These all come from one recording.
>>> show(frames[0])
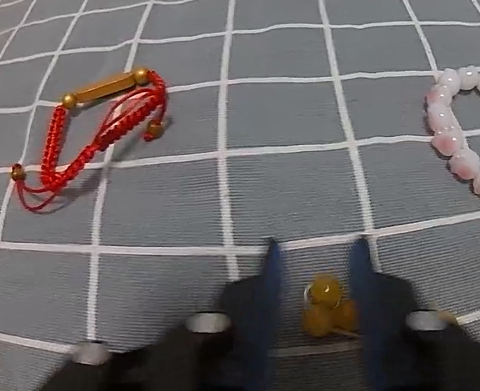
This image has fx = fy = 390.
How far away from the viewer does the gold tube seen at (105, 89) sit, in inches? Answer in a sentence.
I'd say 6.4 in.
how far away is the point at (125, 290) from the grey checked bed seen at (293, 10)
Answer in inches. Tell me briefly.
Just about 6.1 in.
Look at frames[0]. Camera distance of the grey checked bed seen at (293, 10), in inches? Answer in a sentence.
It's about 7.2 in away.
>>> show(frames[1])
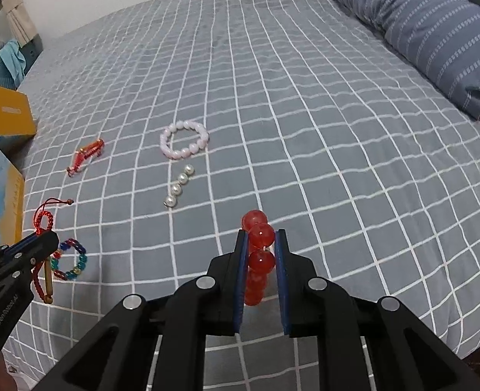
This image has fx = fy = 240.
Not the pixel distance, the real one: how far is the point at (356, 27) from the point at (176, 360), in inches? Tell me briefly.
approx 31.0 in
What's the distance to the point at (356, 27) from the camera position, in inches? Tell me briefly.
Close to 19.9 in.
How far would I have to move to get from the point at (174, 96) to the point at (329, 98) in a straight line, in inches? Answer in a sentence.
I'd say 10.2 in.
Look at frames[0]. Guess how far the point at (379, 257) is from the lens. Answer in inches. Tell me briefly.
Roughly 4.6 in.
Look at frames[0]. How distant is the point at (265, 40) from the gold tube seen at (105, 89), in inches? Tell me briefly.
Roughly 3.1 in.
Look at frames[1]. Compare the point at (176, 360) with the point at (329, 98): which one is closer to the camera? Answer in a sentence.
Pretty sure it's the point at (176, 360).
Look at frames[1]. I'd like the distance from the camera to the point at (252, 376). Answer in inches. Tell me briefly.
Roughly 6.3 in.
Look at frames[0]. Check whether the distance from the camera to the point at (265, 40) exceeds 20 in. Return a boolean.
False
